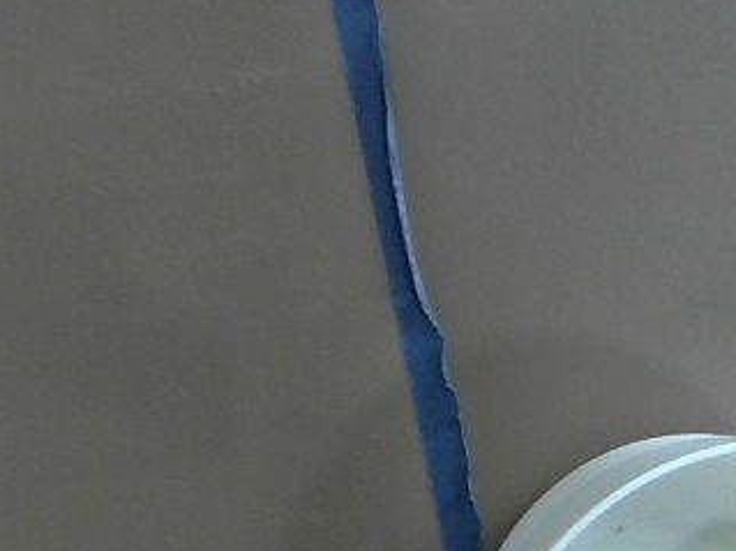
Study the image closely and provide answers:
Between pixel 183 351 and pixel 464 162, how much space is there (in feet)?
0.246

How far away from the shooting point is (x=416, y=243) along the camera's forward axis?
242mm

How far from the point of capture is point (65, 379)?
9.22 inches

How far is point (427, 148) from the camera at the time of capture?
0.240 m

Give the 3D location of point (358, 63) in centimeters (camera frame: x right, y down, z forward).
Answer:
(-0.2, -4.7, 23.5)

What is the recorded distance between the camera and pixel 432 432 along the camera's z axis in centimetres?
24.7

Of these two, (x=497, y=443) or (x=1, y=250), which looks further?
(x=497, y=443)

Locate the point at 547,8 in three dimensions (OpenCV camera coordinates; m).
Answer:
(0.041, -0.061, 0.240)

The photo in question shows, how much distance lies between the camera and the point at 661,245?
25.0cm

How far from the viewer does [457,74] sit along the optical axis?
239 mm

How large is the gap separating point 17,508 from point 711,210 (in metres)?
0.169

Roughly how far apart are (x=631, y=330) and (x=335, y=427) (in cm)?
7.2

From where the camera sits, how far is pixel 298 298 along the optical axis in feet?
0.785

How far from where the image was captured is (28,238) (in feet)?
0.754

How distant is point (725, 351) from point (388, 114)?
0.325ft

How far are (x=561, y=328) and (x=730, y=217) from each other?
0.049 meters

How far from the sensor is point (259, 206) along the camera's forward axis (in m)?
0.236

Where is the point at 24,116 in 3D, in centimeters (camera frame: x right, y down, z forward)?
(-7.2, -3.3, 22.7)

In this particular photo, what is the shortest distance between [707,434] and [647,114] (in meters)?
0.078

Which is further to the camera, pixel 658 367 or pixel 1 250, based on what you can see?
pixel 658 367
